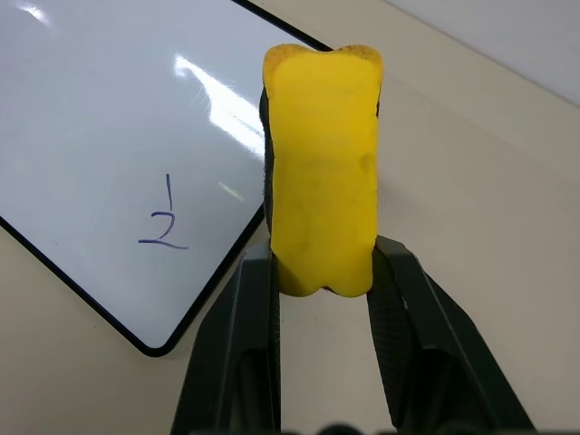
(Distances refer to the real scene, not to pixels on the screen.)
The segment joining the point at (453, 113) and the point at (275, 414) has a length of twenty-nine centimetres.
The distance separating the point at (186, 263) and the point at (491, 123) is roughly twenty-six centimetres.
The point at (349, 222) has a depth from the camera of eight centimetres.
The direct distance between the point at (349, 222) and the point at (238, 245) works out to thirteen centimetres.
